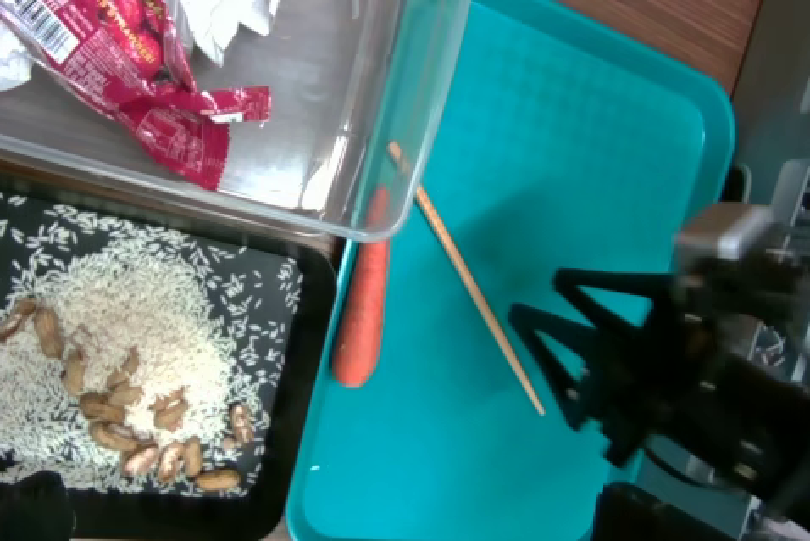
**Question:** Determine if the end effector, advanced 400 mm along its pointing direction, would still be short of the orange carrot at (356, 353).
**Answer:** No

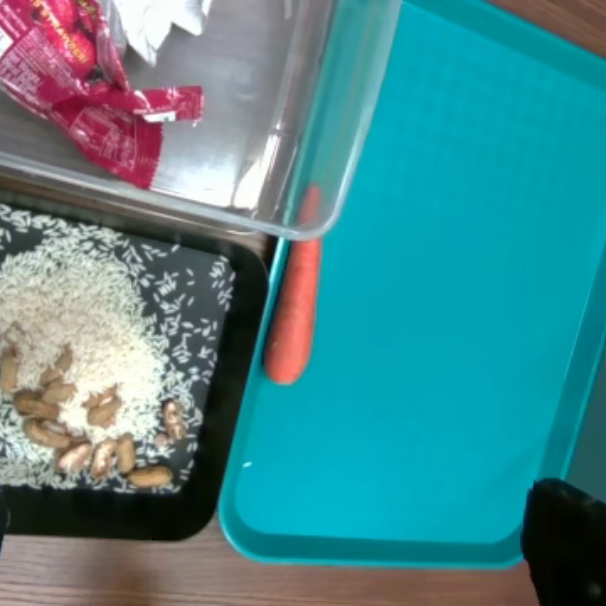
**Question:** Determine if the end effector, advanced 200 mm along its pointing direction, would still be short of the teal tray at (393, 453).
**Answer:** Yes

